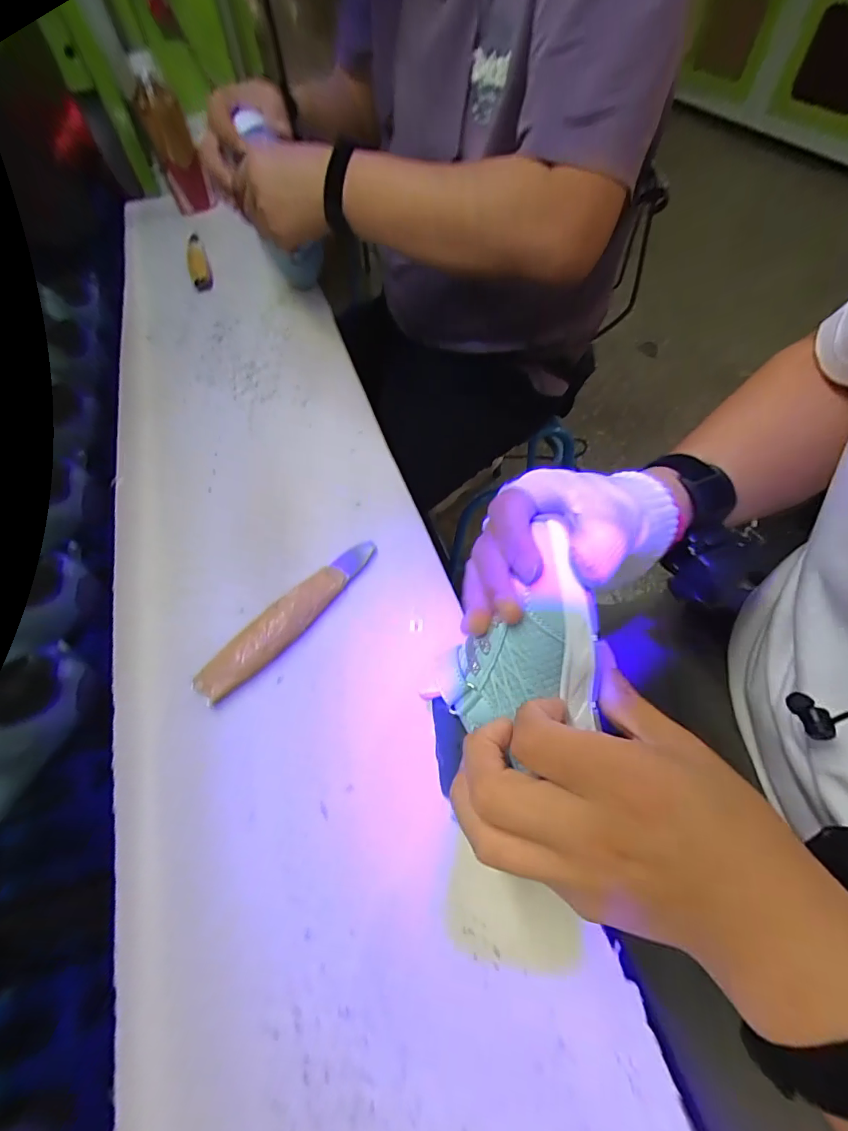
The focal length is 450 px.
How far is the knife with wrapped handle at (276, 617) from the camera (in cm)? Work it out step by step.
Endpoints: (200, 694), (374, 544)
Real size ~ 17.4 cm
Apparent size = sqrt((374 - 200)**2 + (694 - 544)**2) = 230 px
Distance = focal length * real size / apparent size = 450 * 17.4 / 230 = 34.0 cm
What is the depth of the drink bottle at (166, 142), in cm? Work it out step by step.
Endpoints: (132, 51), (203, 211)
Real size ~ 28.2 cm
Apparent size = sqrt((203 - 132)**2 + (211 - 51)**2) = 175 px
Distance = focal length * real size / apparent size = 450 * 28.2 / 175 = 72.5 cm
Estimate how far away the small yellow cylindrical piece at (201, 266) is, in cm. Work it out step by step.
Endpoints: (190, 235), (206, 291)
Real size ~ 8.7 cm
Apparent size = sqrt((206 - 190)**2 + (291 - 235)**2) = 58 px
Distance = focal length * real size / apparent size = 450 * 8.7 / 58 = 67.5 cm
